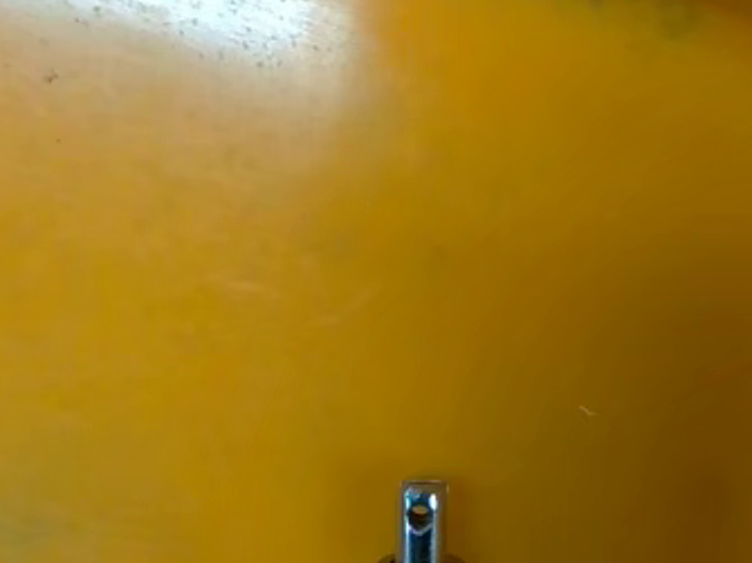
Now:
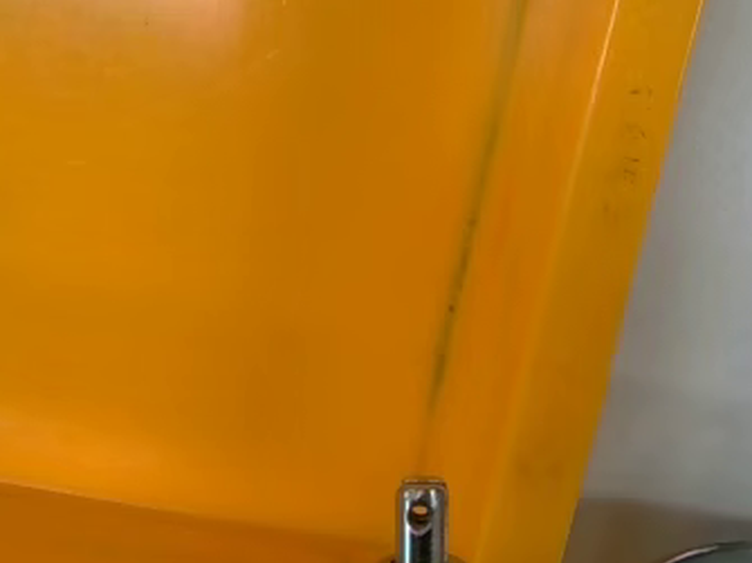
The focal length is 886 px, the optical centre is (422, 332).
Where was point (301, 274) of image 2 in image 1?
out of view
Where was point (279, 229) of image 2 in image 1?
out of view
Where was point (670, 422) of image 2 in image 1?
out of view
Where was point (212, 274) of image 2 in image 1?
out of view
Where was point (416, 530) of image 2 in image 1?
moved
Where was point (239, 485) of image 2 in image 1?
out of view
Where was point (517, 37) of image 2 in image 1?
out of view
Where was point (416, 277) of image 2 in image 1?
out of view
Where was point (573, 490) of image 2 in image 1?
out of view
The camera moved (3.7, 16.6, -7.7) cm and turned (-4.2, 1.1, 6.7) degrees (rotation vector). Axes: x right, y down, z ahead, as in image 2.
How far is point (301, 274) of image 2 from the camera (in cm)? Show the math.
Same point in image 1: out of view, so can't triangulate
Estimated depth: about 21.6 cm
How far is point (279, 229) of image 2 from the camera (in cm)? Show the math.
Same point in image 1: out of view, so can't triangulate
Estimated depth: about 21.2 cm
